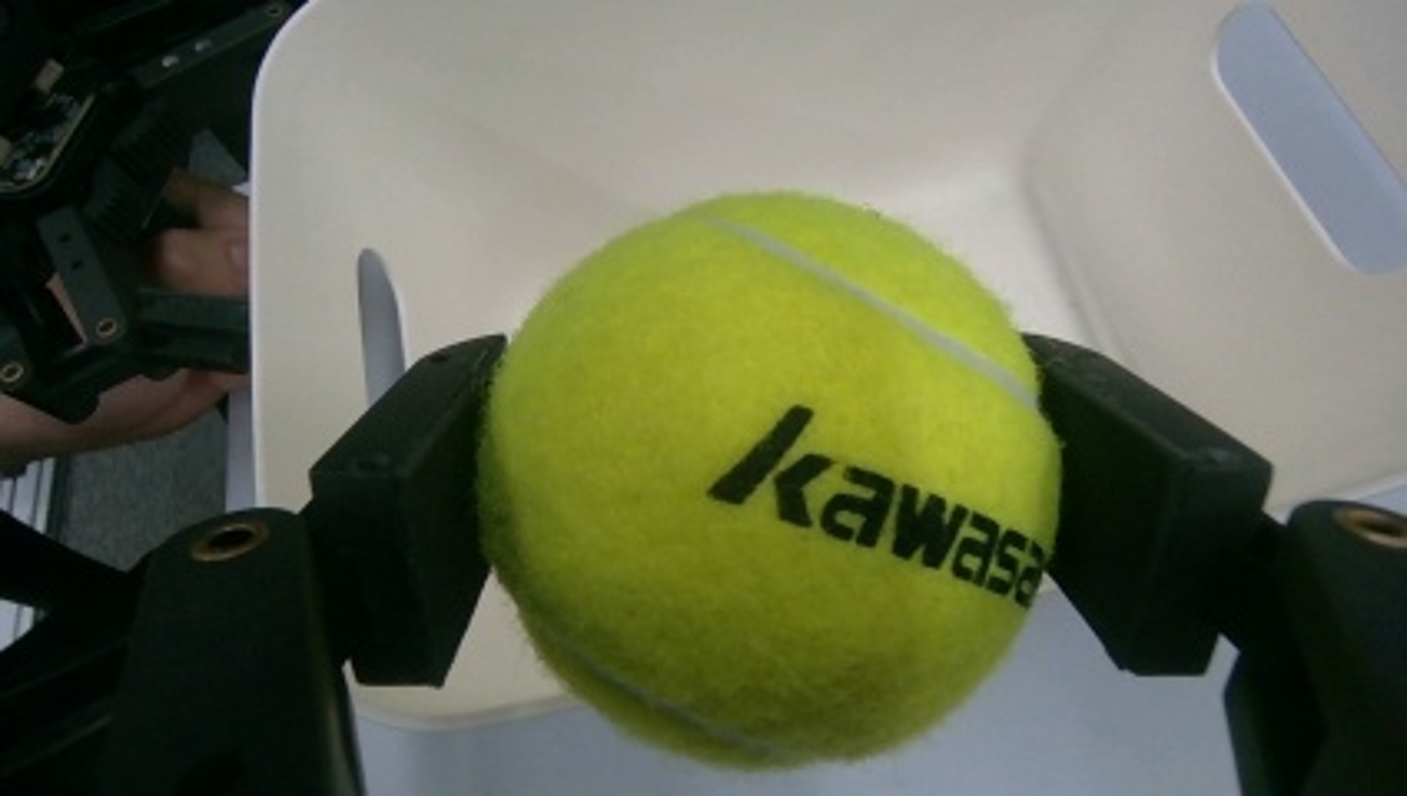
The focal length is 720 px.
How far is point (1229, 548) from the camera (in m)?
0.071
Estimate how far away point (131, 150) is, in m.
0.205
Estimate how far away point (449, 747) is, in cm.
25.2
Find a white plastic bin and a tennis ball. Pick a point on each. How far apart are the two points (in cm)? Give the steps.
White plastic bin: pixel (486, 127), depth: about 23.3 cm
Tennis ball: pixel (768, 456), depth: about 6.6 cm
Offset across the image: about 12.0 cm
Depth offset = 23.3 - 6.6 = 16.7 cm
Distance = sqrt(offset across the image^2 + depth offset^2) = sqrt(12.0^2 + 16.7^2) = 20.6 cm
